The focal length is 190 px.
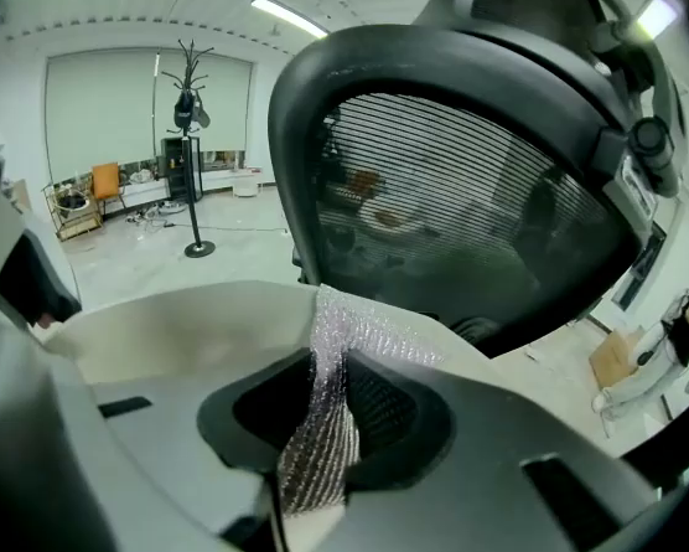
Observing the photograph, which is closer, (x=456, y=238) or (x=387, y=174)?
(x=387, y=174)

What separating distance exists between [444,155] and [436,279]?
120mm

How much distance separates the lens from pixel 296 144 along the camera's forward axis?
0.326ft

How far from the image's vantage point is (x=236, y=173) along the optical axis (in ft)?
9.153

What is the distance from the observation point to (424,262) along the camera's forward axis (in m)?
0.165

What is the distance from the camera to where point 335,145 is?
0.331ft

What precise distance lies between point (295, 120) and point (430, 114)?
80mm

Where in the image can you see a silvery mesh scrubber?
[332, 375]

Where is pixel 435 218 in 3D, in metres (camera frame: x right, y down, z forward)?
(0.076, -0.046, 0.143)

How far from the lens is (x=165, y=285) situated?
1112 millimetres

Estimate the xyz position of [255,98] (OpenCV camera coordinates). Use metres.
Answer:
(-1.587, -3.187, 2.302)

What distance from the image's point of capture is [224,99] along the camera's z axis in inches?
79.80

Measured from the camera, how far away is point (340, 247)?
16.6 cm

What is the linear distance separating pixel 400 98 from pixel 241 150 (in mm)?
4243

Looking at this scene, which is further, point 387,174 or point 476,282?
point 476,282

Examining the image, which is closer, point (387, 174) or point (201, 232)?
point (387, 174)

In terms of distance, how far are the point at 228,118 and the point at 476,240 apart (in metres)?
4.118

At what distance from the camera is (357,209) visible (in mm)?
141
